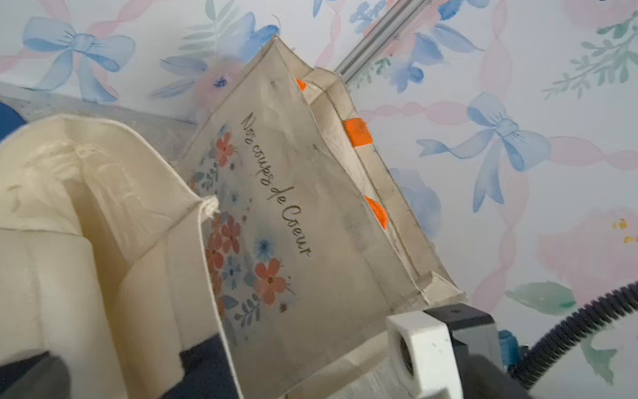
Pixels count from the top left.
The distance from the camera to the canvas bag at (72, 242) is 6.7 inches.
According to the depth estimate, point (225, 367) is 6.1 inches from the camera.
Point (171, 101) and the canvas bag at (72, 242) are 21.7 inches apart.
